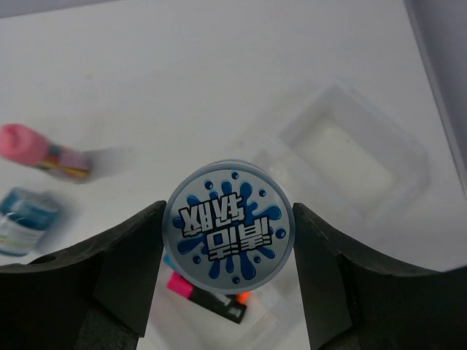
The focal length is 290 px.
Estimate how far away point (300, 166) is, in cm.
32.6
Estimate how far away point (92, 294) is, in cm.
7.4
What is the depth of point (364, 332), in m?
0.066
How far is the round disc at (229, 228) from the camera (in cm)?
14.2
